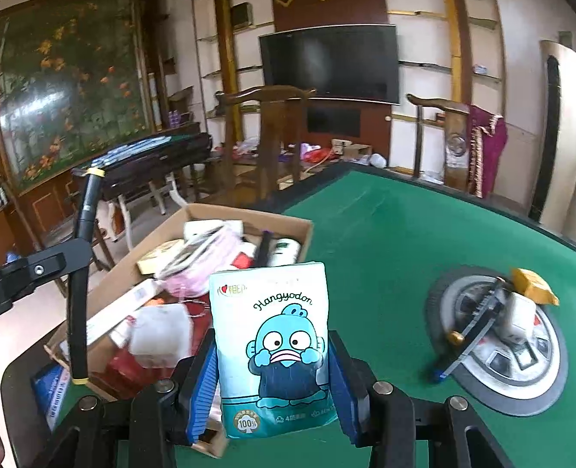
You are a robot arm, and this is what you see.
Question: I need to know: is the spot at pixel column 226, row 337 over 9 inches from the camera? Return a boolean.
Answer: false

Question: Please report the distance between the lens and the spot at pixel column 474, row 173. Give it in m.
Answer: Depth: 0.953 meters.

